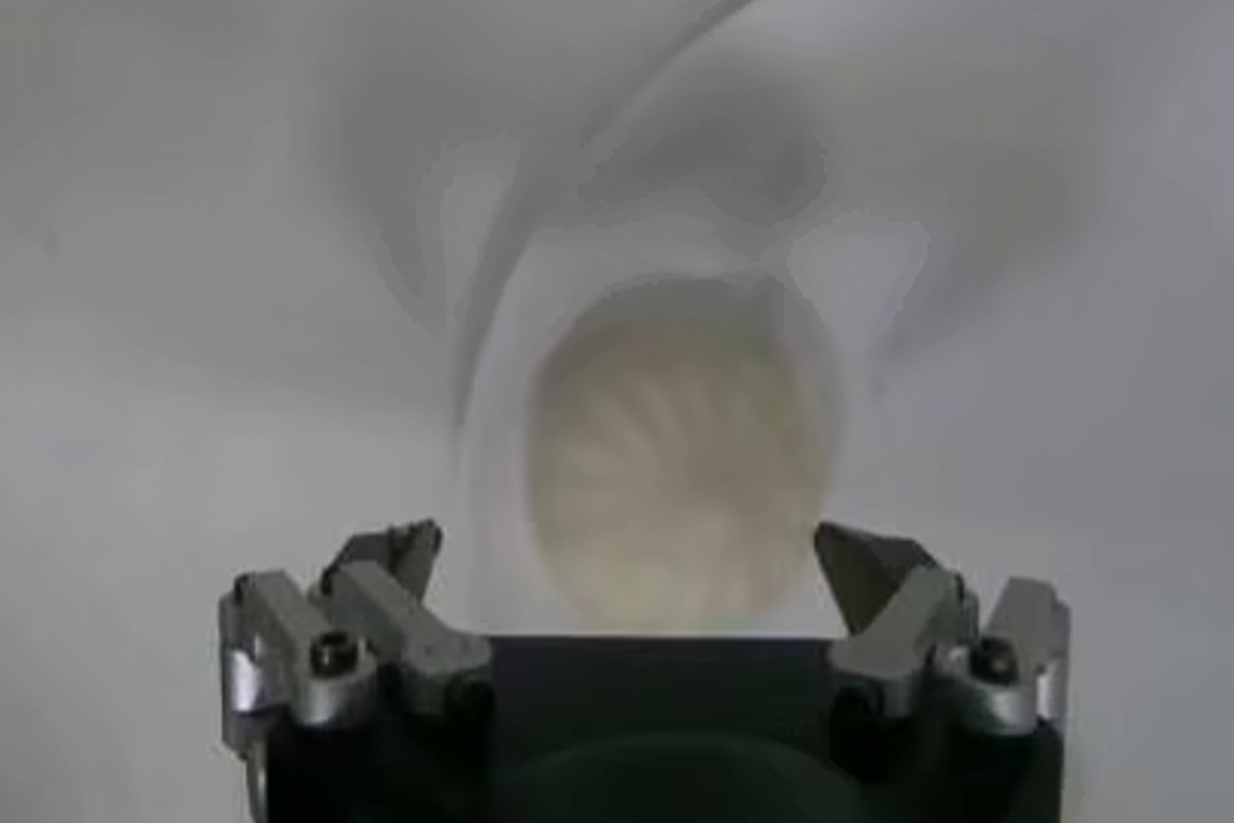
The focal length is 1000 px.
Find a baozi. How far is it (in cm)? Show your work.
Position in the image: (688, 450)
Opposite edges: (526, 488), (808, 428)
Size in the image = √((808 - 526)² + (488 - 428)²) = 288 px
Real size ≈ 8.3 cm
Depth = focal length × real size / size in the image = 1000 × 8.3 / 288 = 28.8 cm
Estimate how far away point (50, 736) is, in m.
0.296
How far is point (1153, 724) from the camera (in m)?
0.291
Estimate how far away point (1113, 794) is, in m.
0.291
